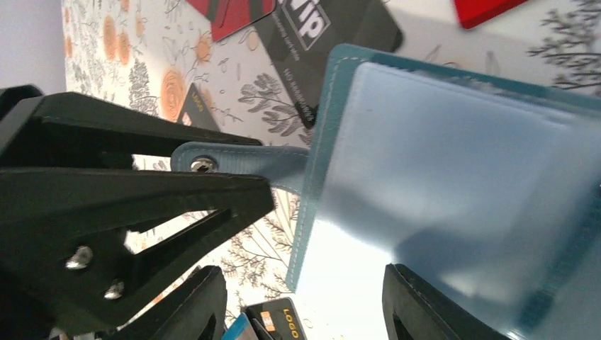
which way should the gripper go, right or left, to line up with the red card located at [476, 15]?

right

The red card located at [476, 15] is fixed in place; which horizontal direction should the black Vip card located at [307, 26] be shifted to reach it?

right

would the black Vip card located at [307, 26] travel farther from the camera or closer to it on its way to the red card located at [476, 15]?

closer

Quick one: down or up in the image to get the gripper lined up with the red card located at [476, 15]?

up

